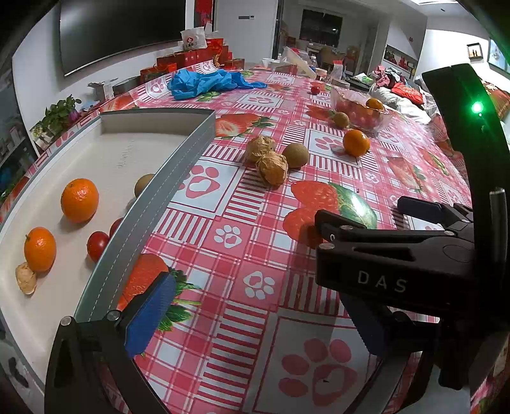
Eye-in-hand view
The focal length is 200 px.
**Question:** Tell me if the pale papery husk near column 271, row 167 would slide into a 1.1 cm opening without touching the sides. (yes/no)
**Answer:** no

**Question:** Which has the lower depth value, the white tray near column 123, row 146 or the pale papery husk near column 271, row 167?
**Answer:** the pale papery husk

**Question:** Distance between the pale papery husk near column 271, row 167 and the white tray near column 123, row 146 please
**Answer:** 0.194 m

